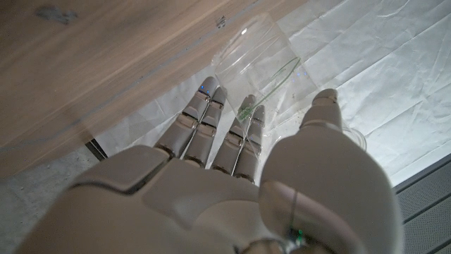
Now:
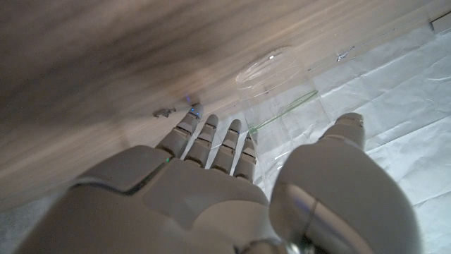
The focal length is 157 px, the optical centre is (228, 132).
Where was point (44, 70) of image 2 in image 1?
out of view
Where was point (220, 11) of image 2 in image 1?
out of view
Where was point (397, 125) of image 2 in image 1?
[352, 65]
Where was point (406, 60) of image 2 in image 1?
out of view
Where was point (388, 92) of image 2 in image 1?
[344, 33]
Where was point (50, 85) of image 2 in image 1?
out of view
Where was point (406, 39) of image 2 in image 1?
out of view
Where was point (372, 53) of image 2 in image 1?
out of view
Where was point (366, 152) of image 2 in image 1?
hidden
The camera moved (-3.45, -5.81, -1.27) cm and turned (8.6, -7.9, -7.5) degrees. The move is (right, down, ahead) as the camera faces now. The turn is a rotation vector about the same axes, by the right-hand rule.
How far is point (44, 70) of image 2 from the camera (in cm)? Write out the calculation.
Match in image 1: out of view, so can't triangulate
Depth by eye ~ 5.1 cm
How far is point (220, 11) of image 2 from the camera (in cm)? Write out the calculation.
Match in image 1: out of view, so can't triangulate
Depth by eye ~ 6.0 cm
